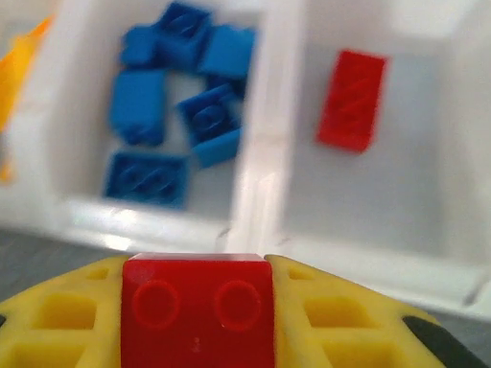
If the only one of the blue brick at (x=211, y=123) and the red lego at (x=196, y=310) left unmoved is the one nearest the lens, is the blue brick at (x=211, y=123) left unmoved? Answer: no
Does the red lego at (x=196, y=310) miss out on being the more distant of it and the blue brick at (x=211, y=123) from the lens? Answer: yes
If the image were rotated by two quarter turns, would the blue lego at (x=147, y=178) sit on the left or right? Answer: right
